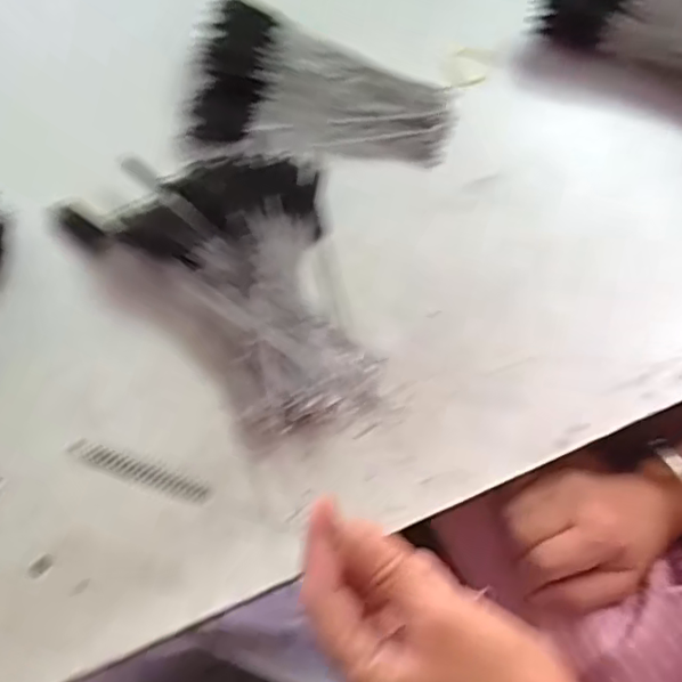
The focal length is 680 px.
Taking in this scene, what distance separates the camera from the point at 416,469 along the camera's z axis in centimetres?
41.5

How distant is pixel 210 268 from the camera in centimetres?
44.5

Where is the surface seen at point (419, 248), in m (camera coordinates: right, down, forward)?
(0.055, -0.066, 0.484)

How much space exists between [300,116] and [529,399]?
0.275 m

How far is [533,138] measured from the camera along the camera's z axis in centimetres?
49.1

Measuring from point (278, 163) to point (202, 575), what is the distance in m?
0.280

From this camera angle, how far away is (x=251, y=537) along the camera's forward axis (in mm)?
404

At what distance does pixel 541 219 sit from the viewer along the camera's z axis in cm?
47.5

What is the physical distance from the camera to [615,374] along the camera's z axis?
43.6 centimetres

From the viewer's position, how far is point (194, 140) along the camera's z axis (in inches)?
20.78

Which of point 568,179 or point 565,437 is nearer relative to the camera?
point 565,437

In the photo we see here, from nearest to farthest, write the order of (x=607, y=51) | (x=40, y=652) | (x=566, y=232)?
(x=40, y=652) < (x=566, y=232) < (x=607, y=51)

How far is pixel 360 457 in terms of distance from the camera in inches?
16.47

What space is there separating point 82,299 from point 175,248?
2.97 inches

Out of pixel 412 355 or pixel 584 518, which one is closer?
pixel 584 518

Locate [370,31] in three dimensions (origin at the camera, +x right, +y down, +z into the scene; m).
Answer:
(0.041, -0.439, 0.970)

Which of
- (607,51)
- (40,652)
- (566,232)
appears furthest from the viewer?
(607,51)

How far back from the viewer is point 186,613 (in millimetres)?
384

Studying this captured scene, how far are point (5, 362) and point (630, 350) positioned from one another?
410mm

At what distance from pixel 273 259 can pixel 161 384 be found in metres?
0.109

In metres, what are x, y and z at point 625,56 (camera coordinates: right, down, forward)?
(0.215, -0.215, 0.516)

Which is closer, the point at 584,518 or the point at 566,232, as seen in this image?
the point at 584,518

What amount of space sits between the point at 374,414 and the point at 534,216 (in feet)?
0.594
